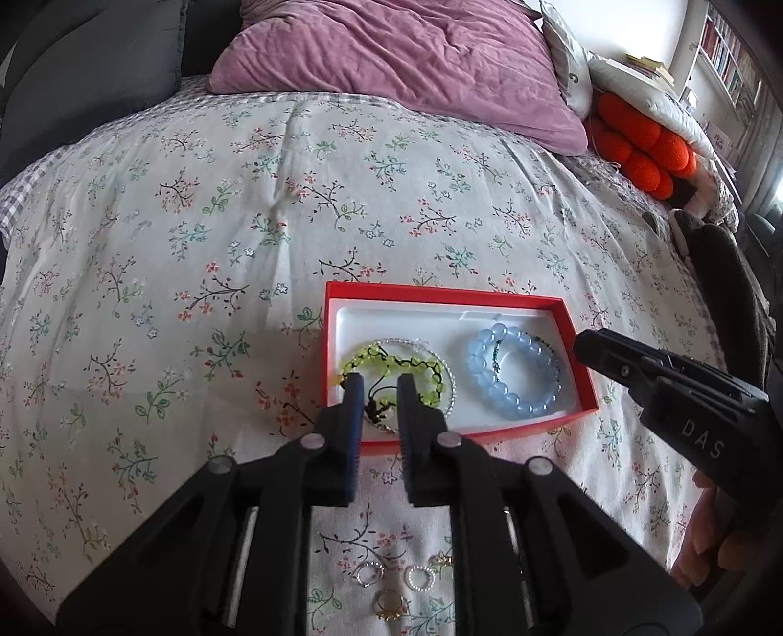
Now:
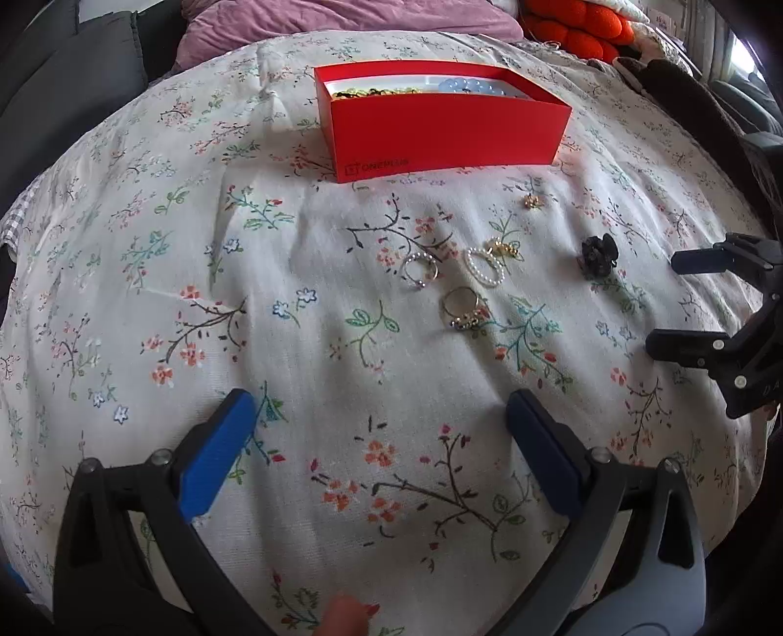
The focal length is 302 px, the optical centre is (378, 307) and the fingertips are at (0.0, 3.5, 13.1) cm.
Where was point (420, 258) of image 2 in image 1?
[372, 566]
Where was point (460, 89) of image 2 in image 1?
[493, 347]
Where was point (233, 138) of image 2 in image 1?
[222, 312]
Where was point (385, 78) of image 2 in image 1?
[414, 308]
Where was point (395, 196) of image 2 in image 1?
[369, 509]
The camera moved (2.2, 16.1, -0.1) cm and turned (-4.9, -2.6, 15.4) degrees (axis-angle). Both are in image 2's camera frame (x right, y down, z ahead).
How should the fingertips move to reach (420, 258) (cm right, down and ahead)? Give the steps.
Match in image 1: (372, 566)
Lens distortion: too large to triangulate
Estimated depth ~ 14.2 cm
Right of the camera = (x - centre x) * depth / focal length = (420 - 378) * 14.2 / 302 = 2.0 cm
Down from the camera = (y - centre y) * depth / focal length = (258 - 307) * 14.2 / 302 = -2.3 cm
From the fingertips = (right, down, depth) - fingertips = (2.0, -2.3, 14.2) - (0.0, 3.5, 13.1) = (2.0, -5.8, 1.1) cm
Between the fingers? no
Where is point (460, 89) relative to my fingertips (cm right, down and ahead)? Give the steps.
Match in image 1: (493, 347)
Lens distortion: too large to triangulate
Estimated depth ~ 18.6 cm
Right of the camera ~ 6.5 cm
Down from the camera ~ -17.3 cm
From the fingertips = (right, down, depth) - fingertips = (6.5, -17.3, 18.6) - (0.0, 3.5, 13.1) = (6.5, -20.8, 5.5) cm
Between the fingers? no
